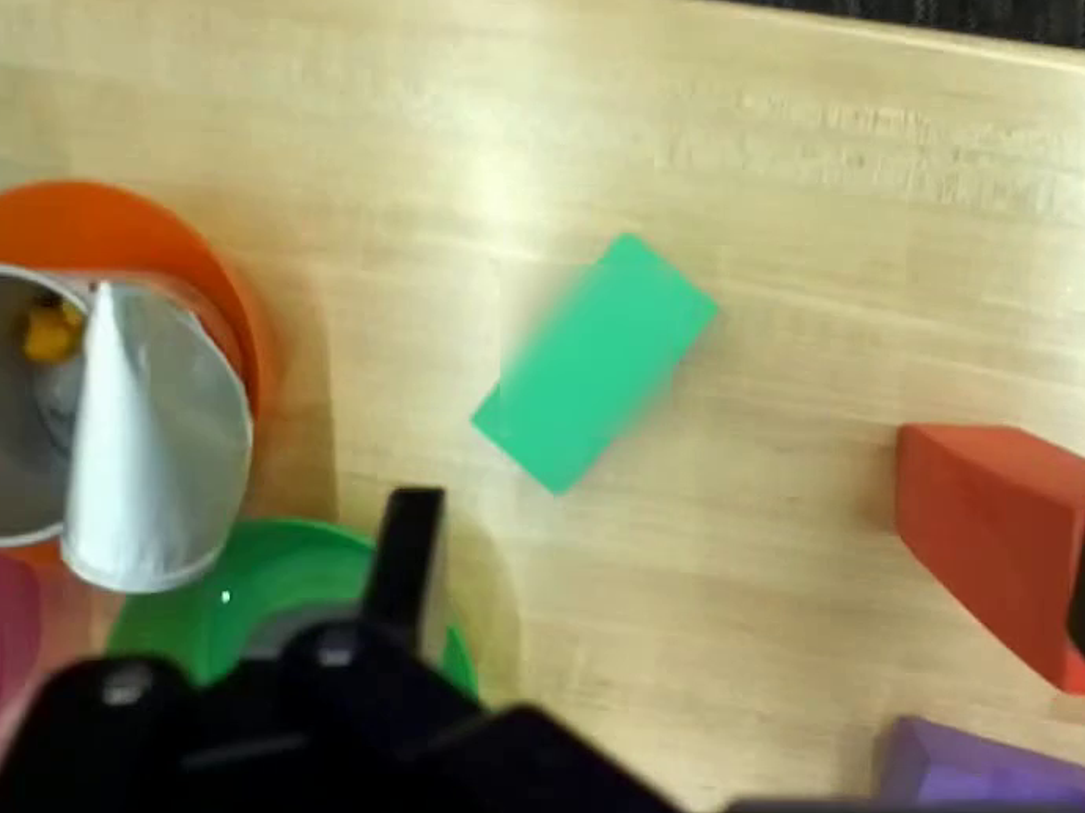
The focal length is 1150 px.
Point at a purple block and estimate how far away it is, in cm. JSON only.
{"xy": [1000, 769], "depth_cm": 34.8}
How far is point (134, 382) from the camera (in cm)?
29.9
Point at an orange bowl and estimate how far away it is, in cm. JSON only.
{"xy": [88, 216], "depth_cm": 34.8}
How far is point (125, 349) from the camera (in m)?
0.297
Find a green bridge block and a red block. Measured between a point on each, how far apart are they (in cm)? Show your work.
Green bridge block: pixel (592, 360), depth ≈ 33.5 cm
Red block: pixel (994, 533), depth ≈ 27.0 cm
Difference in the image plane ≈ 10.2 cm
Depth difference = 33.5 - 27.0 = 6.5 cm
Straight-line distance = √(difference in the image plane² + depth difference²) = √(10.2² + 6.5²) = 12.1 cm
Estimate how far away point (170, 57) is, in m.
0.380
